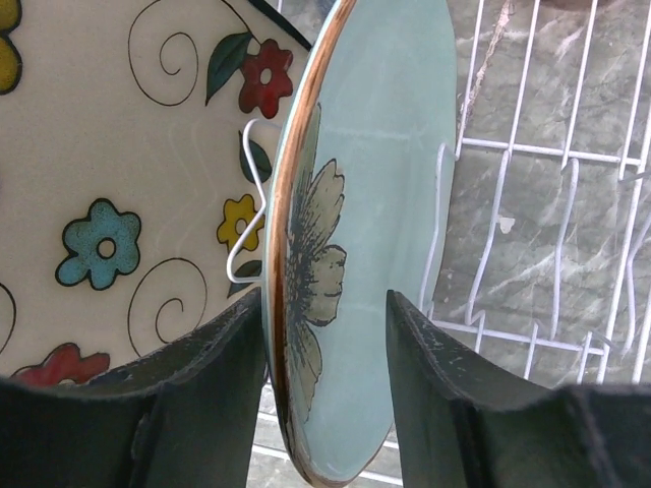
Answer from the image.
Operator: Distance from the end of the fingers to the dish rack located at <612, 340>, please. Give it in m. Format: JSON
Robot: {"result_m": 0.216}
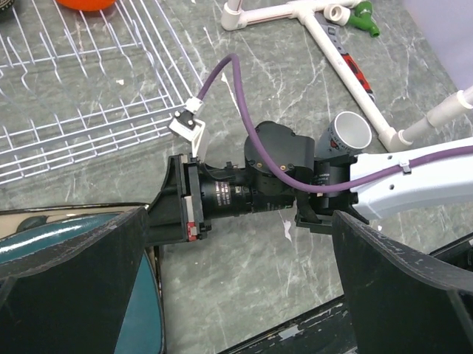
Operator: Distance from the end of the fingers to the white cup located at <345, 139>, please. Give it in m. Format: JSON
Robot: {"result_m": 0.401}
